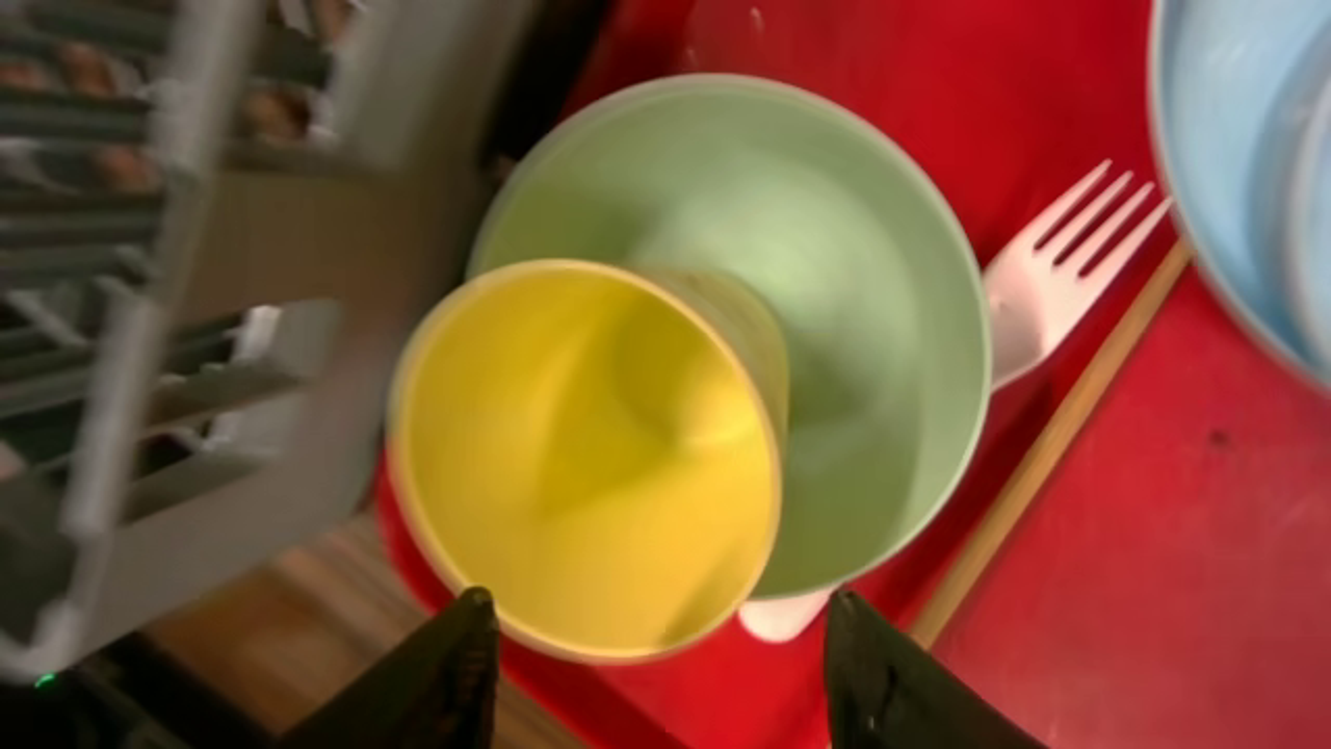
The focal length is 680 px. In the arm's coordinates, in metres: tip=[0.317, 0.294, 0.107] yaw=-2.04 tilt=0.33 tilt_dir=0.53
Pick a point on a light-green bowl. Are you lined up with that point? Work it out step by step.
Light-green bowl: pixel (714, 173)
Where the gripper would land: (758, 414)
Offset right in the image ≈ -0.011 m
Offset up in the image ≈ 0.064 m
Image right, in the arm's axes = (cos(yaw), sin(yaw)) = (cos(-2.04), sin(-2.04)) = (-0.452, -0.892)
Image up, in the arm's axes = (-sin(yaw), cos(yaw)) = (0.892, -0.452)
Move = offset right × image right + offset up × image up = -0.011 × (-0.452, -0.892) + 0.064 × (0.892, -0.452) = (0.062, -0.019) m
Goal = tip + move = (0.317, 0.294) + (0.062, -0.019) = (0.379, 0.275) m
Length of the move = √(0.062² + (-0.019)²) = 0.065 m
Lined up (within 0.02 m)? 0.065 ≥ 0.02, so no
